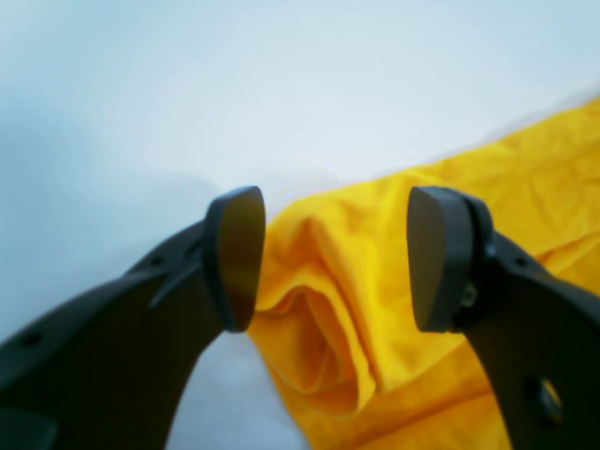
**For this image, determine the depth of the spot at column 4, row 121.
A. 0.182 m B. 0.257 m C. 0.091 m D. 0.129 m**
A. 0.182 m

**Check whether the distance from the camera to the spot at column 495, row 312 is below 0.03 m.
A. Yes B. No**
B. No

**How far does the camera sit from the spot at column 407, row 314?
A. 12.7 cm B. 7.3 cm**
A. 12.7 cm

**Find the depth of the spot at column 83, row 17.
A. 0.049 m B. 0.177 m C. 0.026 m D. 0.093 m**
B. 0.177 m

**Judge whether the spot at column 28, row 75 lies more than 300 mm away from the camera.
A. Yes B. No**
B. No

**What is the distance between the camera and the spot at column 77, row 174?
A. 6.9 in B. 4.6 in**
A. 6.9 in

